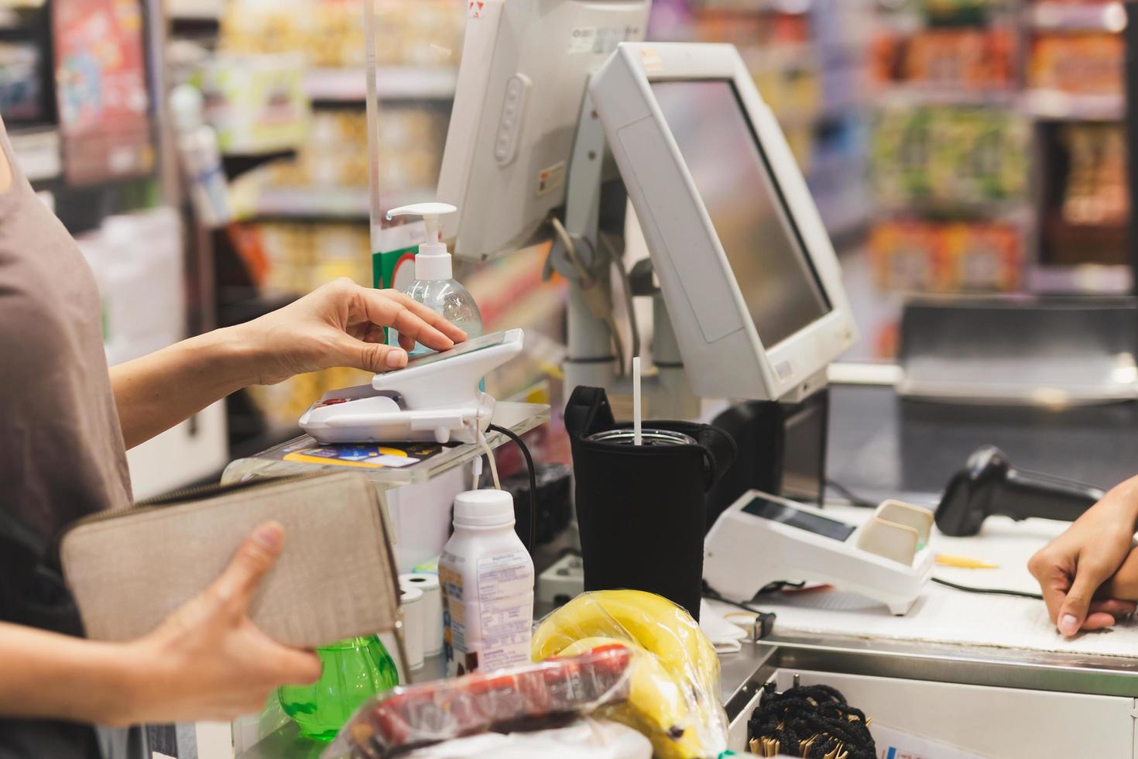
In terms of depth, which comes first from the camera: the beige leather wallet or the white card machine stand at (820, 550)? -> the beige leather wallet
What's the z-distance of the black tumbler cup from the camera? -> ~136 cm
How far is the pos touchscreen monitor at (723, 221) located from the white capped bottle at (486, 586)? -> ~53 cm
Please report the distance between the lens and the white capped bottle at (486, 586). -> ~122 cm
